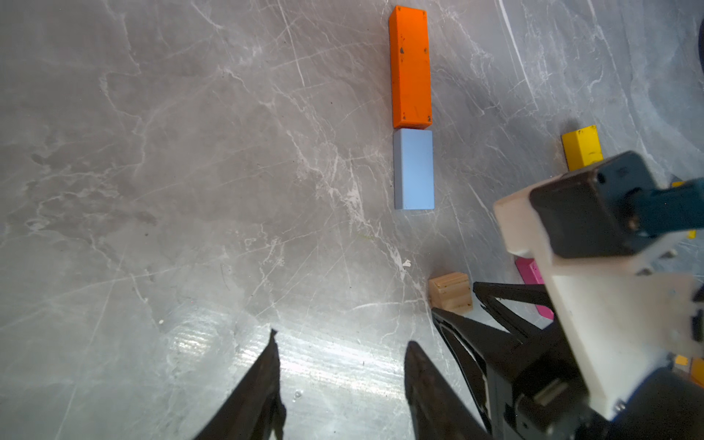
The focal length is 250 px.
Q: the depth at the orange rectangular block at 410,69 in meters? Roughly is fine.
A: It's 0.20 m away.
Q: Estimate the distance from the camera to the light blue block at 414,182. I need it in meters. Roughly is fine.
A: I'd estimate 0.19 m.
